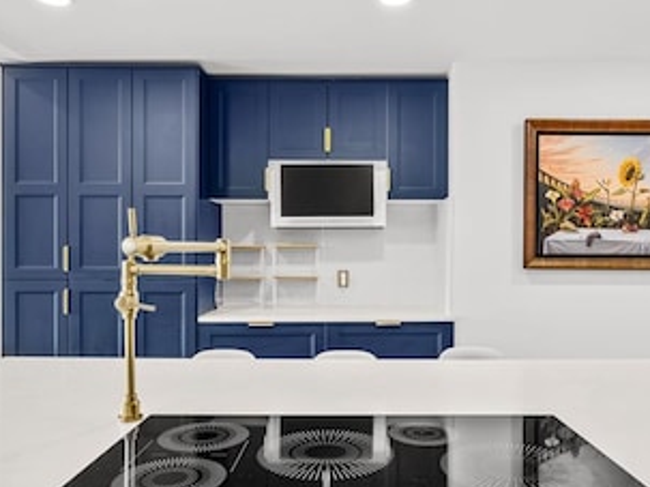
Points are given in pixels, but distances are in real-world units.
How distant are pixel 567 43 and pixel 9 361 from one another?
3.11m

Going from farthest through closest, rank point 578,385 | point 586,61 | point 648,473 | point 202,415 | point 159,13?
1. point 586,61
2. point 159,13
3. point 578,385
4. point 202,415
5. point 648,473

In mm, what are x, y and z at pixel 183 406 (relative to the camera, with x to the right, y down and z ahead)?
(-313, 365, 1438)

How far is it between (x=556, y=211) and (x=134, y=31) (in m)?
2.56

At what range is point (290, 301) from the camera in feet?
14.5

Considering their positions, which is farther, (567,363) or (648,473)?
(567,363)

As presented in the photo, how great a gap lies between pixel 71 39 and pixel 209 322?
171 centimetres

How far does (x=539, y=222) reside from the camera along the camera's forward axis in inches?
149

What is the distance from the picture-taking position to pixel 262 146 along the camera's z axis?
4142 millimetres

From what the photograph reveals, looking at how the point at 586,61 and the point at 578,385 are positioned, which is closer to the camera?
the point at 578,385

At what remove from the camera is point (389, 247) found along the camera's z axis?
14.5 feet

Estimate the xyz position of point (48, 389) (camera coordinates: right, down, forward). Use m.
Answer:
(-0.67, 0.36, 1.59)

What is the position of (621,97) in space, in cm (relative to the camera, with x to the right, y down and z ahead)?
(177, -86, 378)

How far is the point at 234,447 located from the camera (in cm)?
113

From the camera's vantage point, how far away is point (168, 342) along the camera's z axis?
3.83m

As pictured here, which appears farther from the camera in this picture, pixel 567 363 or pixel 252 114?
pixel 252 114

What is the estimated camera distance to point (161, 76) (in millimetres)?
3910

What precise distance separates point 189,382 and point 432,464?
2.72 ft

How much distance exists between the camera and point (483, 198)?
12.6 ft

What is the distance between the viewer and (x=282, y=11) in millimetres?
3098

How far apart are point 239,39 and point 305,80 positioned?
0.72m

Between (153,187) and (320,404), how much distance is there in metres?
2.74

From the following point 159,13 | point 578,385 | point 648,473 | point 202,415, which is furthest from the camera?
point 159,13
